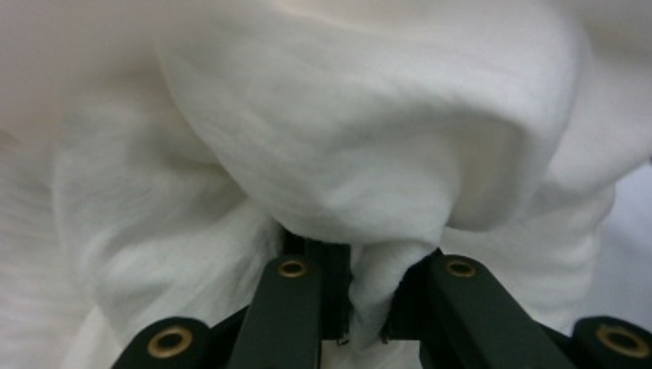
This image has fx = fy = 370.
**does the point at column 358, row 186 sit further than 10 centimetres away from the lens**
no

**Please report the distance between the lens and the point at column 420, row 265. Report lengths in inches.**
around 3 inches

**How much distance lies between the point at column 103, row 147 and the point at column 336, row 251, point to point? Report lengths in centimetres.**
around 7 centimetres

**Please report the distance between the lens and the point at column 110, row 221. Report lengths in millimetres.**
around 101 millimetres

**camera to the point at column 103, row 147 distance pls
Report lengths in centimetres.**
around 10 centimetres

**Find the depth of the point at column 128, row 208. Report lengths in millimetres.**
around 103 millimetres

